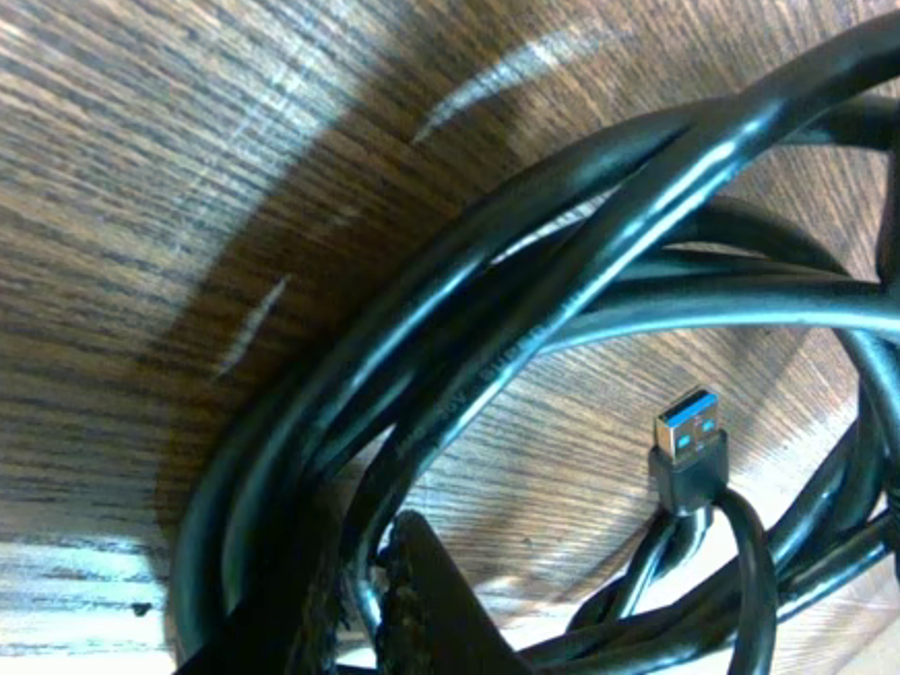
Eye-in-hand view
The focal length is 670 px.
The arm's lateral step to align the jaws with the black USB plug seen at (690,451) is 2.7 in right.
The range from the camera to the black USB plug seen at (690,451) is 5.5 in.
